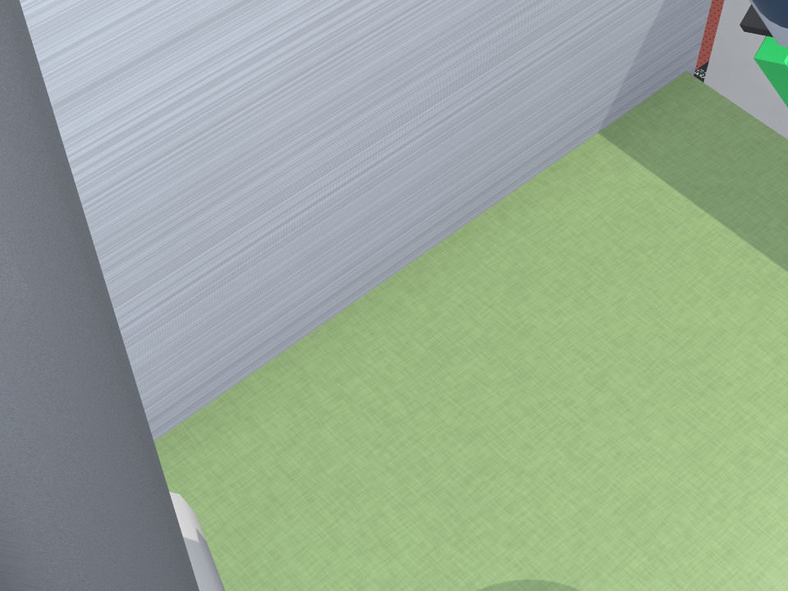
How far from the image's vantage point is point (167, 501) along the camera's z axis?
0.506m

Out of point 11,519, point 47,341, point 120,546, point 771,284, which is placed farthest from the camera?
point 771,284

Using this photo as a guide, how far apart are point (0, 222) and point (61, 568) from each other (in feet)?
0.555

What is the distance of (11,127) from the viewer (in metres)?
0.323

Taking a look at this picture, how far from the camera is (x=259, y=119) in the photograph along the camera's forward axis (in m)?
0.727

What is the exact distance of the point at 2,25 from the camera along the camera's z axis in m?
0.307

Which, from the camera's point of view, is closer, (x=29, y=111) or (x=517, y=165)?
(x=29, y=111)

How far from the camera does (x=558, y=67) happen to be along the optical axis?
36.13 inches

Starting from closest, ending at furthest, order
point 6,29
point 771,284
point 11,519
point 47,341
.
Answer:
point 6,29 < point 47,341 < point 11,519 < point 771,284

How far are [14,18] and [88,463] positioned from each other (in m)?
0.160

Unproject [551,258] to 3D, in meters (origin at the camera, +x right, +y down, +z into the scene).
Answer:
(0.109, -0.026, 0.946)

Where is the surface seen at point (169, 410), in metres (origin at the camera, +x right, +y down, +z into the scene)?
(-0.139, 0.071, 0.843)

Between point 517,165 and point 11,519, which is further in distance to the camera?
point 517,165

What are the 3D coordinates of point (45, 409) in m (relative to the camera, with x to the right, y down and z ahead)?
(-0.101, 0.033, 0.393)

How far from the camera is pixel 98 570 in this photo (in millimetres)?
472

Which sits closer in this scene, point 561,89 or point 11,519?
point 11,519

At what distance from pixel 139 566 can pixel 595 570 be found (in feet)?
1.252

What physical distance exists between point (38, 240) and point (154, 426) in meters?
0.504

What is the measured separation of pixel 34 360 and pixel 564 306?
0.585 m

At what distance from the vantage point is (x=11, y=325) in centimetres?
36.1

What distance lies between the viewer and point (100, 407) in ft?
1.368

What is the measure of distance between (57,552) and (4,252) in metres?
0.147

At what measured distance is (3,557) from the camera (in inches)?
17.84
